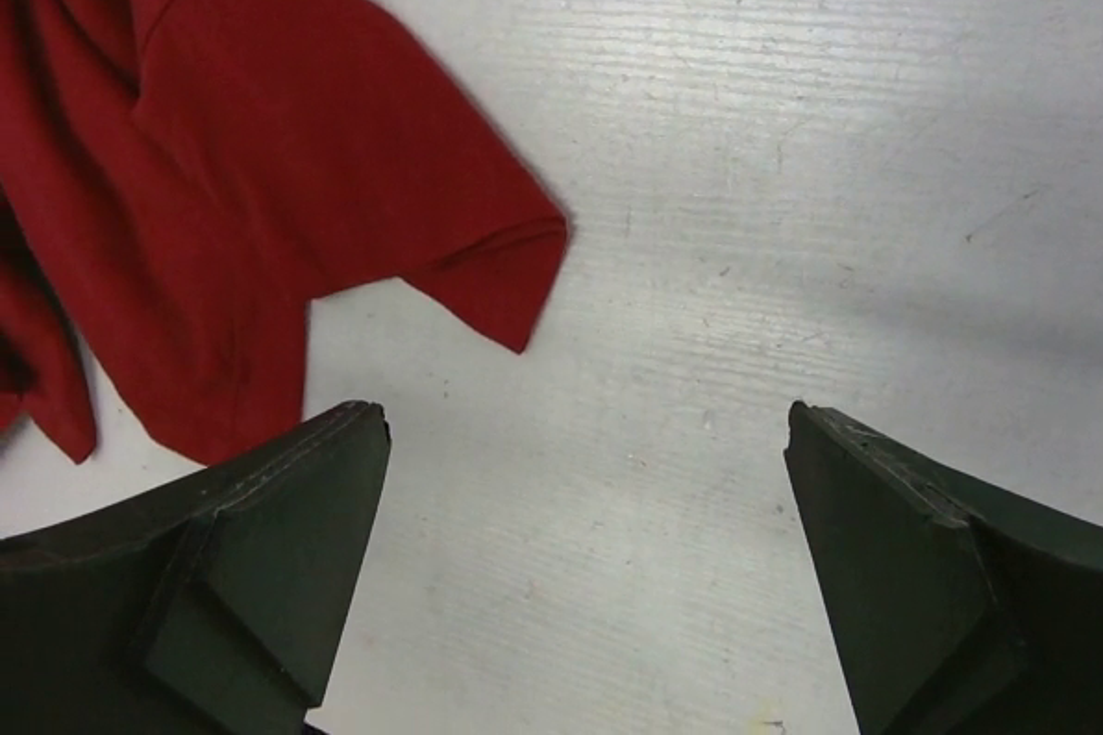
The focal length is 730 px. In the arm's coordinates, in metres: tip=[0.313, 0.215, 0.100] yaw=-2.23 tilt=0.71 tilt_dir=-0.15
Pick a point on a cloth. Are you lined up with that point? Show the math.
Cloth: at (235, 147)
Spot straight below the gripper: (694, 272)
Gap right in the picture ≈ -0.184 m
Gap up in the picture ≈ 0.036 m
Picture right, in the arm's axes = (cos(yaw), sin(yaw)) = (cos(-2.23), sin(-2.23)) = (-0.612, -0.790)
Picture up, in the arm's axes = (-sin(yaw), cos(yaw)) = (0.790, -0.612)
Move = gap right × picture right + gap up × picture up = -0.184 × (-0.612, -0.790) + 0.036 × (0.790, -0.612) = (0.141, 0.123) m
Goal = tip + move = (0.313, 0.215) + (0.141, 0.123) = (0.454, 0.338) m
Length of the move = √(0.141² + 0.123²) = 0.187 m
Lined up (within 0.02 m)? 0.187 ≥ 0.02, so no
